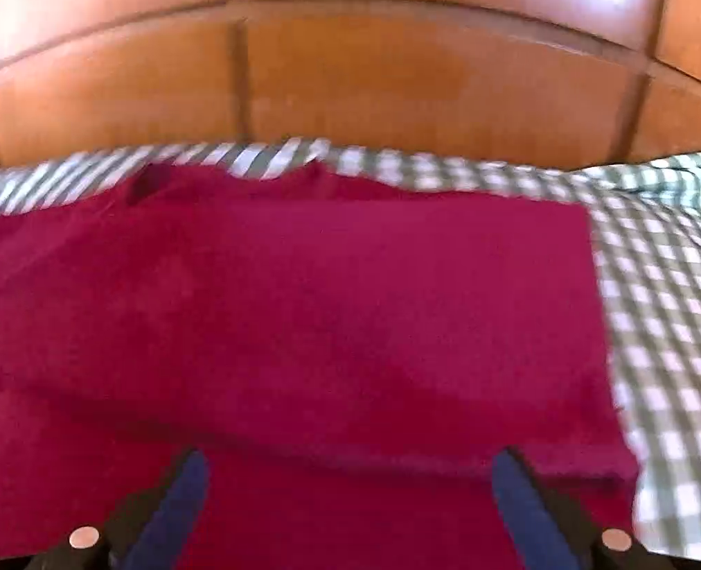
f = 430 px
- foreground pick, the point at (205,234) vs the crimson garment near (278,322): the crimson garment near (278,322)
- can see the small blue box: N
